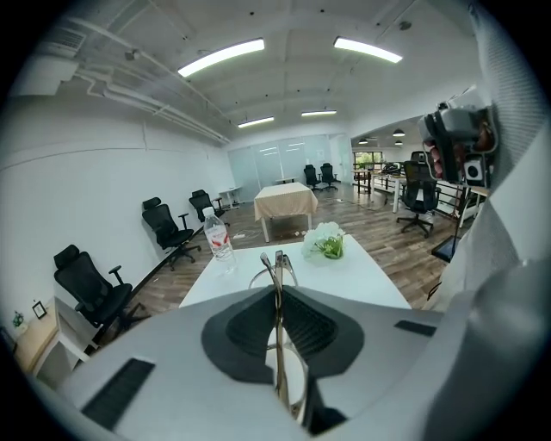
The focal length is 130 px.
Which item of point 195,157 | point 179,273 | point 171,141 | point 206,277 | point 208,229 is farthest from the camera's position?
point 195,157

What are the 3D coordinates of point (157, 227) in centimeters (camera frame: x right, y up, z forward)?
(-199.6, -11.0, 170.7)

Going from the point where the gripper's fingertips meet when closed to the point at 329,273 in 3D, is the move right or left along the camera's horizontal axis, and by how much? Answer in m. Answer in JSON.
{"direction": "right", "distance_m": 0.153}

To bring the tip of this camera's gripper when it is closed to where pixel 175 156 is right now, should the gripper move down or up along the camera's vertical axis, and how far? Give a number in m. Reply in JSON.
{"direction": "up", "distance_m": 1.661}

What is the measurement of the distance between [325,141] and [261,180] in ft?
10.56

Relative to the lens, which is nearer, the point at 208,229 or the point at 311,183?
the point at 208,229

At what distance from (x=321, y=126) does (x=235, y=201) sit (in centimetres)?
502.0

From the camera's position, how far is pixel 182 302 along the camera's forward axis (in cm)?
32.1

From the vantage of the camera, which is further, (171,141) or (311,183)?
(311,183)

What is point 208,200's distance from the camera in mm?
3161

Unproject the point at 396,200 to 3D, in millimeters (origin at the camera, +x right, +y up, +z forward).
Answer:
(2560, 453, 2166)

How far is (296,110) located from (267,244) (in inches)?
217.17

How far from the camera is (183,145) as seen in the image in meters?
2.79

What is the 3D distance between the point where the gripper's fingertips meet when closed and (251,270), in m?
0.37

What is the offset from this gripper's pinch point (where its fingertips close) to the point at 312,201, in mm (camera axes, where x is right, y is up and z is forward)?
(508, 332, 1696)

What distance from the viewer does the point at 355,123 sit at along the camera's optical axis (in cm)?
397.1

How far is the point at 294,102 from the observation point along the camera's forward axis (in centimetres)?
371.7

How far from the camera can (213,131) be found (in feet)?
11.31

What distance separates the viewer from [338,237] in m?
0.40

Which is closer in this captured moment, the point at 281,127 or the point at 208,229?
the point at 208,229

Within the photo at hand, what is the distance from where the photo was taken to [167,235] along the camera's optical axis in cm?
189.1

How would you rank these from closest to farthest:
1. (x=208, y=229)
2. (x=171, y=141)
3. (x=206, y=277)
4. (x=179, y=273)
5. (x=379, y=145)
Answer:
(x=208, y=229) → (x=206, y=277) → (x=179, y=273) → (x=171, y=141) → (x=379, y=145)

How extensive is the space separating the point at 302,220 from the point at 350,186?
148.52 inches

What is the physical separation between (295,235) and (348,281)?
1989 mm

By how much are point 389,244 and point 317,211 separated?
1835mm

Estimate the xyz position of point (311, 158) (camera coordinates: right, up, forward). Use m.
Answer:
(1.439, 2.674, 5.029)

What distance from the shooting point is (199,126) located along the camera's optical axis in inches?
107.44
